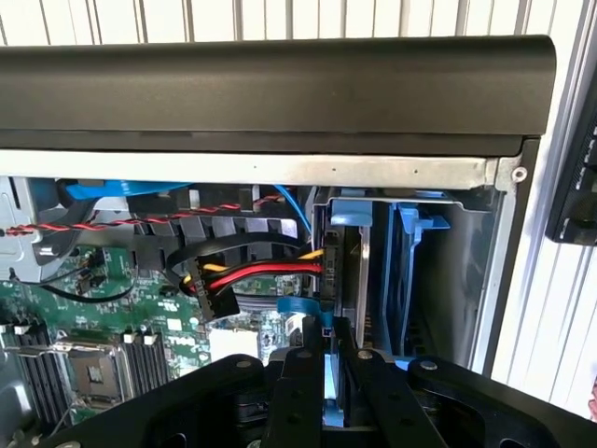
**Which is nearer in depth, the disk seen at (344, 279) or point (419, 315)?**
disk seen at (344, 279)

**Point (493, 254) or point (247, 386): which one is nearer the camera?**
point (247, 386)

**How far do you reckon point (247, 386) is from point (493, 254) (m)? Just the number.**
0.099

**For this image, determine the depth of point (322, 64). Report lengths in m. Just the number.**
0.120

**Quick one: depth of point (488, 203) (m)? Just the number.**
0.140

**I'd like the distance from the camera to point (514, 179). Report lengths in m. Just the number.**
0.122

